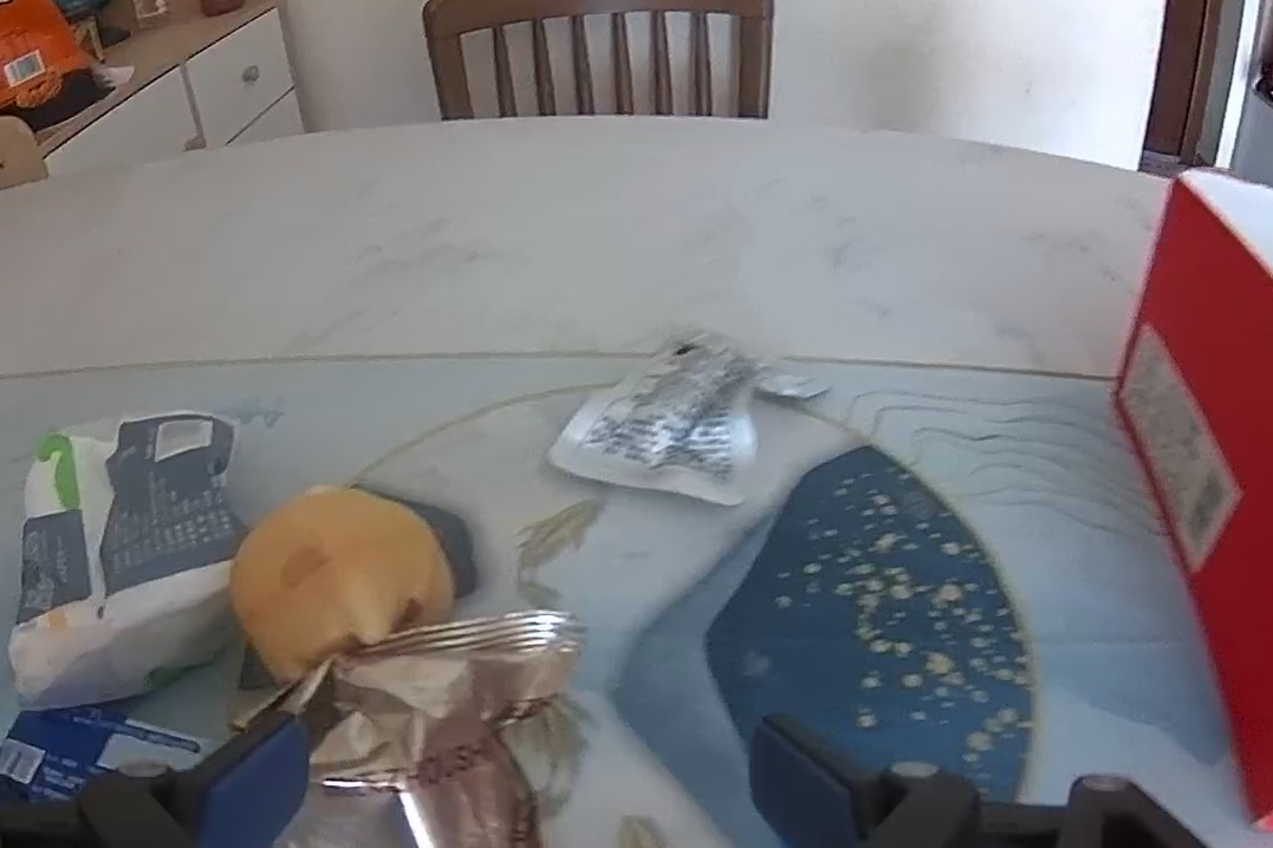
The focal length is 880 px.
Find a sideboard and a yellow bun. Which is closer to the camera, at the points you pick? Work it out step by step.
Sideboard: at (200, 70), depth ≈ 91.9 cm
Yellow bun: at (336, 578), depth ≈ 20.7 cm
Depths: 20.7 < 91.9
Closer to the camera: yellow bun
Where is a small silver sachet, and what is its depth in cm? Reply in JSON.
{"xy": [667, 430], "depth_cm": 30.7}
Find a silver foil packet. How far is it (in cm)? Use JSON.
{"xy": [424, 778], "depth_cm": 18.8}
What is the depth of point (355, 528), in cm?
21.2
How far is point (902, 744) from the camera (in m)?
0.224
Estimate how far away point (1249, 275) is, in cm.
20.2
